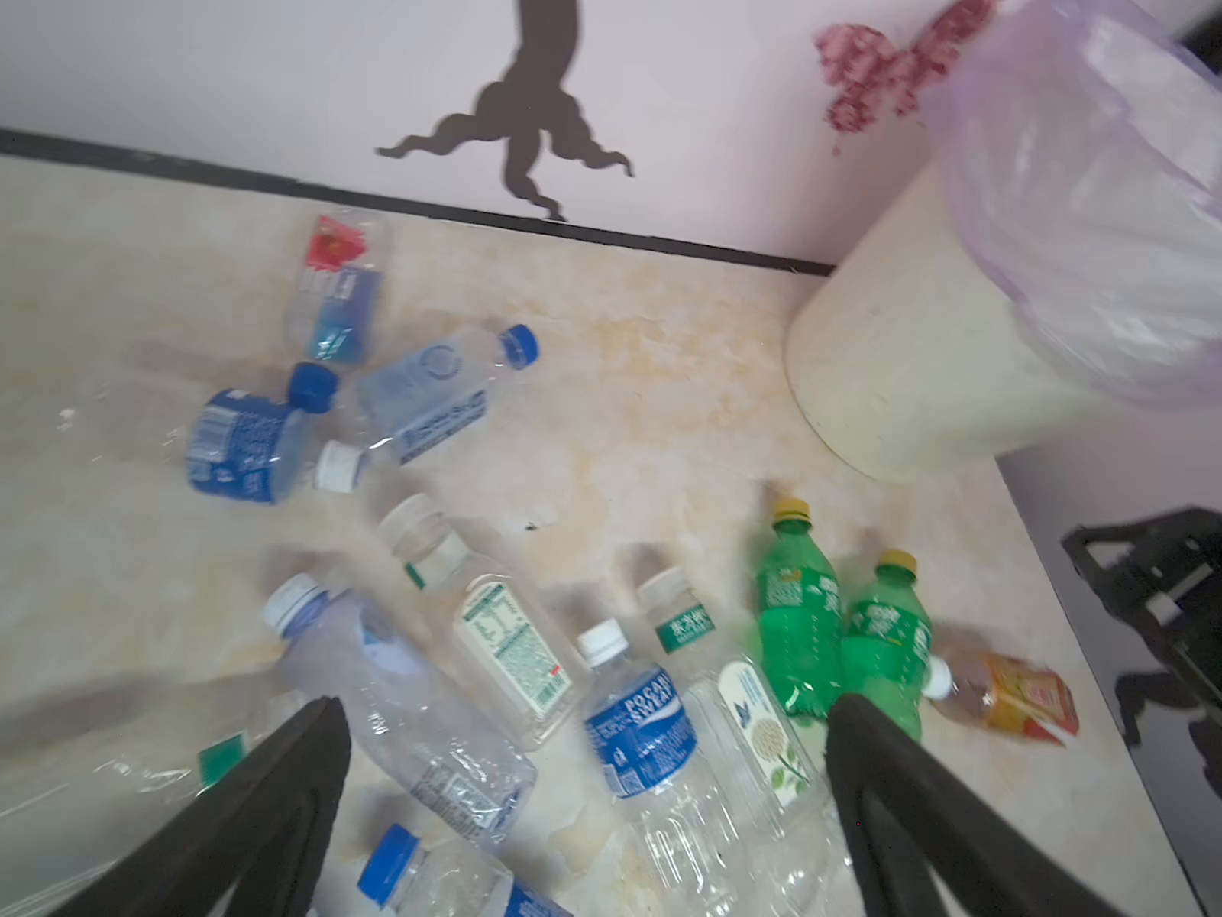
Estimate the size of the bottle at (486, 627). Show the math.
Physical span ~ 16.0 cm
Edges: (388, 513), (564, 718)
Span in pixels = sqrt((564 - 388)**2 + (718 - 513)**2) = 270 px
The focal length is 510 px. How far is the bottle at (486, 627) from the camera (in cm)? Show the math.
Depth = focal length * physical span / span in pixels = 510 * 16.0 / 270 = 30.2 cm
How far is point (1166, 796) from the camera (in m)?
0.519
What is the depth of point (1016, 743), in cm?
45.6
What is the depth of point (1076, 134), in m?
0.295
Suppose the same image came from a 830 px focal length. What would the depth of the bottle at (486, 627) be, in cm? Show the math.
Depth = focal length * physical span / span in pixels = 830 * 16.0 / 270 = 49.2 cm
